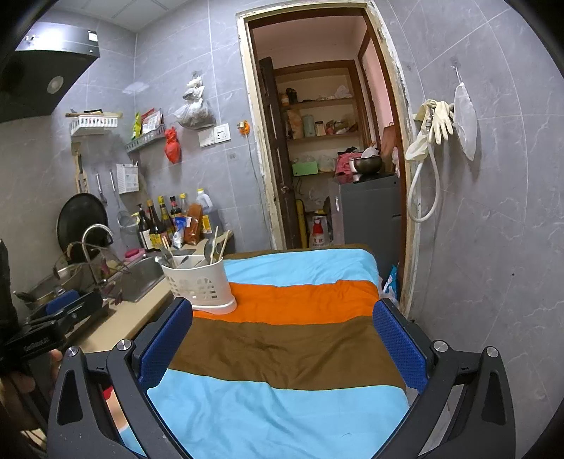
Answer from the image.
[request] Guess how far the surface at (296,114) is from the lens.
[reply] 2024 millimeters
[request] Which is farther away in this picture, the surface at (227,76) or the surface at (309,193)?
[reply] The surface at (309,193)
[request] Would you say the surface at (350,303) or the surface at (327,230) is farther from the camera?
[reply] The surface at (327,230)
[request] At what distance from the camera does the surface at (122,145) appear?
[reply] 917 millimeters
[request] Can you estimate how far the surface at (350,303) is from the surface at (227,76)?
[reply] 1118 millimeters
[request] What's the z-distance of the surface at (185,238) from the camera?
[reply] 1016 millimeters
